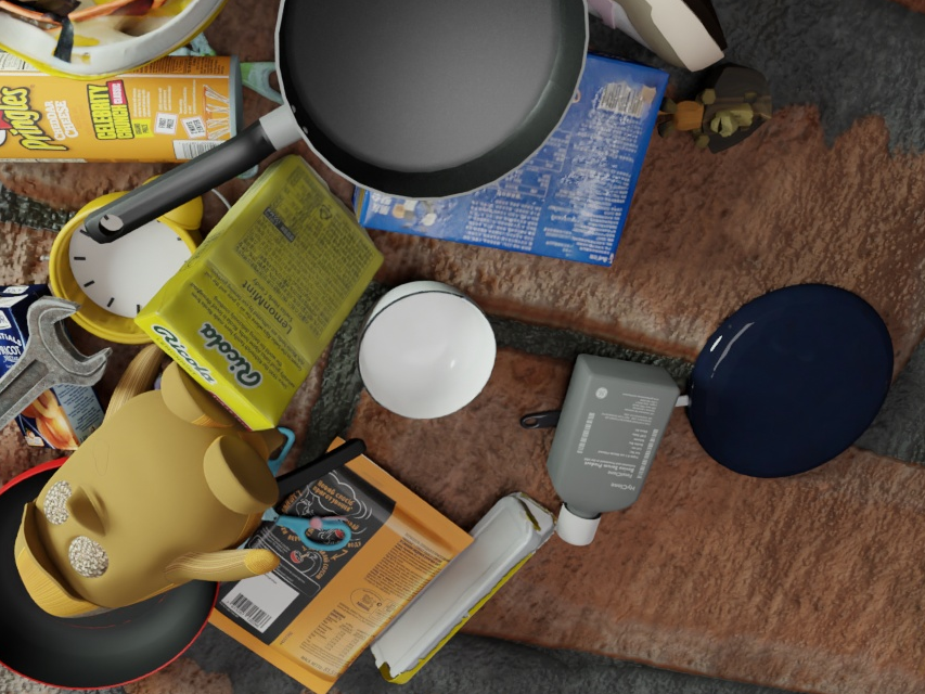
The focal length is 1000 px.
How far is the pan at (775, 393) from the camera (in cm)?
91.2
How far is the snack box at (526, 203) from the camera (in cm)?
75.3
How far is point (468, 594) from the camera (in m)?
0.884
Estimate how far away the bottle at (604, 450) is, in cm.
88.7
